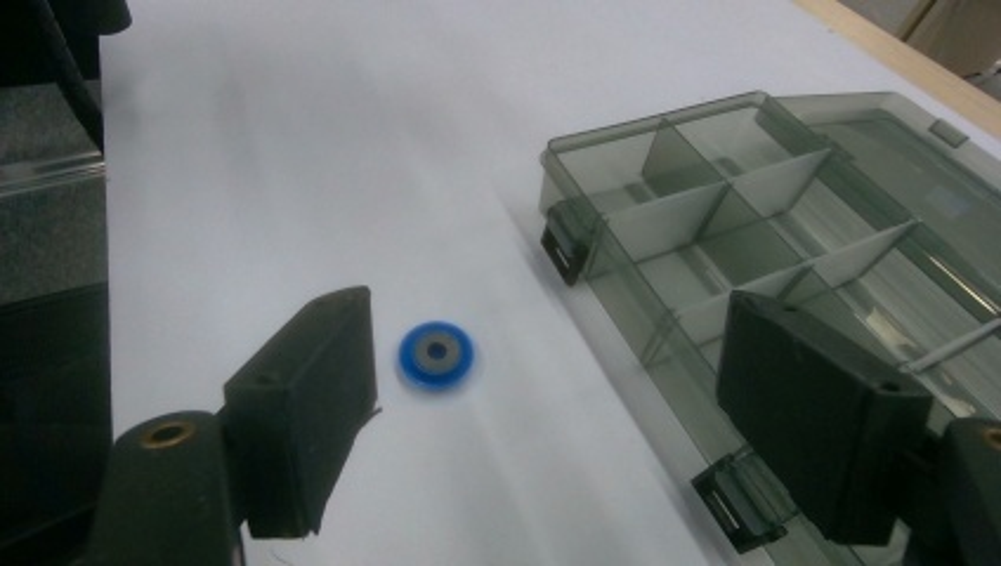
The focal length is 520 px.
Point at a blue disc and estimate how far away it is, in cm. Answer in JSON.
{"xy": [435, 347], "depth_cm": 20.1}
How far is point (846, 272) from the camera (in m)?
0.230
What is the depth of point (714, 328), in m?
0.208
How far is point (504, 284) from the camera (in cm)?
22.9
